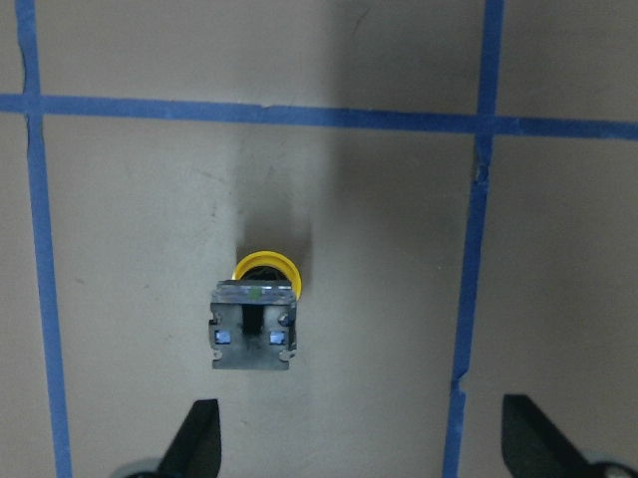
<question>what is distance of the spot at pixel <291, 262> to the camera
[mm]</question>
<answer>Approx. 261 millimeters.</answer>
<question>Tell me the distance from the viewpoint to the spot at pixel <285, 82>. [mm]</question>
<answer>Approx. 244 millimeters.</answer>
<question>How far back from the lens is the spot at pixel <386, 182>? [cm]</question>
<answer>Approx. 25.6 centimeters.</answer>
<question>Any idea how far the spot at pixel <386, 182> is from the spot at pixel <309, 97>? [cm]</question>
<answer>Approx. 6.2 centimeters.</answer>
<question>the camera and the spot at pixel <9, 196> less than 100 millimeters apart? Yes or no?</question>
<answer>No.</answer>
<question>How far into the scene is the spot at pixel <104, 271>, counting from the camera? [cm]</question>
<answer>Approx. 26.2 centimeters.</answer>
